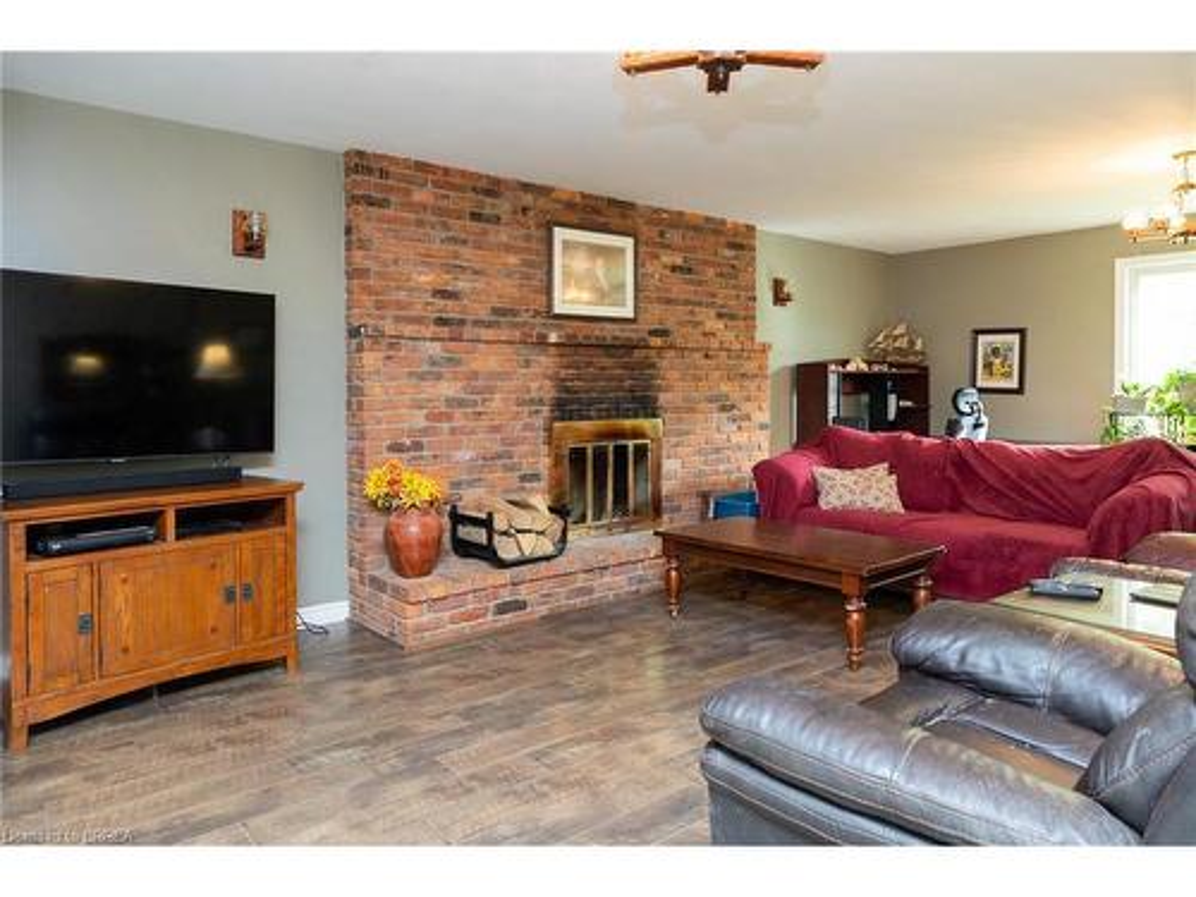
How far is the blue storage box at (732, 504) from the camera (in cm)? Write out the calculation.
Edges: (711, 506), (758, 503)
Physical span ≈ 30.5 cm
Apparent span = √((758 - 711)² + (506 - 503)²) = 47 px
Focal length ≈ 830 px
Depth = focal length · physical span / apparent span = 830 · 30.5 / 47 = 538.6 cm
